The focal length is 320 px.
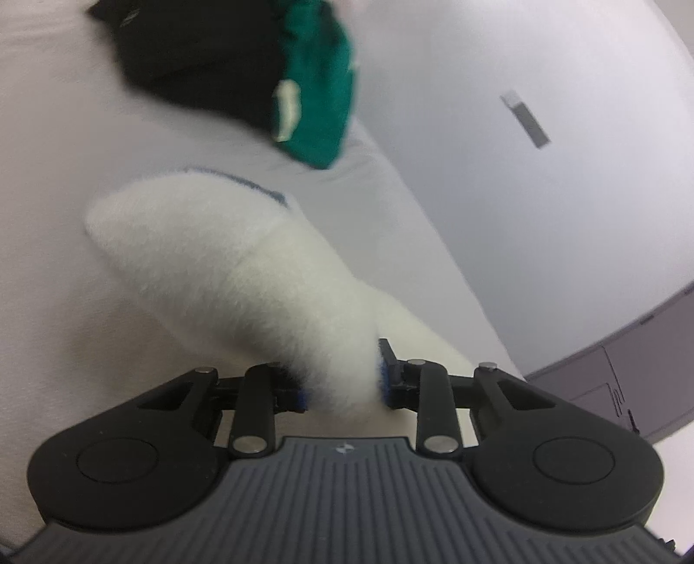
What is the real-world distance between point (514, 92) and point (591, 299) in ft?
3.852

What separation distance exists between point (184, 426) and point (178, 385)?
0.024m

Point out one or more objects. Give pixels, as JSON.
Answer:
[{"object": "pale bed cover", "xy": [52, 182]}, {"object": "fluffy white garment", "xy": [243, 269]}]

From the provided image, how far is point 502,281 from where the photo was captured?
62.50 inches

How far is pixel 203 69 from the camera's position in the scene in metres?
0.275

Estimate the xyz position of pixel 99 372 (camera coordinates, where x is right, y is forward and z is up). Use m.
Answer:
(-0.168, 0.163, -0.067)

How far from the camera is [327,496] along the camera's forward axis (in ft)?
0.161

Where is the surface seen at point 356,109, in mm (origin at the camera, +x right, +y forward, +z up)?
(51, 1533, 858)

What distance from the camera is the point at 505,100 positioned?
1.252 meters

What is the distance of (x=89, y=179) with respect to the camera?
206 mm

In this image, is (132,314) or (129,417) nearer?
(129,417)

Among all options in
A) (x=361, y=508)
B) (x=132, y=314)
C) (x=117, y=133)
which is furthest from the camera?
(x=117, y=133)

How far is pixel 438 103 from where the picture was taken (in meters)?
1.380

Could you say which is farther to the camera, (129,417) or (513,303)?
(513,303)

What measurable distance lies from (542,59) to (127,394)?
1811 mm

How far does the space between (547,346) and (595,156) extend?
3.617 feet

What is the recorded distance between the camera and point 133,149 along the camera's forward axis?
0.255 m

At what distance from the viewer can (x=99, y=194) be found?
0.211m
